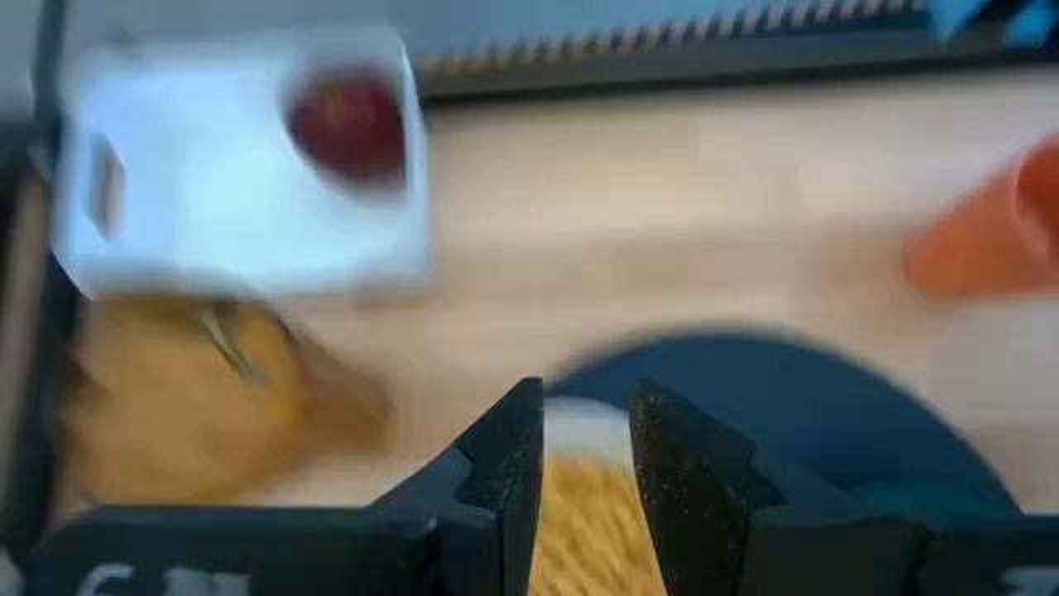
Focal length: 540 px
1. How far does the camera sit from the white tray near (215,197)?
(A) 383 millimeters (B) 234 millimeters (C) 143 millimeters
A
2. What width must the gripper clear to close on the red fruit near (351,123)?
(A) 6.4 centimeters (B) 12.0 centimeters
A
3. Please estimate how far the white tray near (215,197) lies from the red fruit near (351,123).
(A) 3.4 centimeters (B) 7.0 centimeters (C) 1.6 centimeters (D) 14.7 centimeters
D
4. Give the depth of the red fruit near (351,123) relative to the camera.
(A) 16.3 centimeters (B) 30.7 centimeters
B
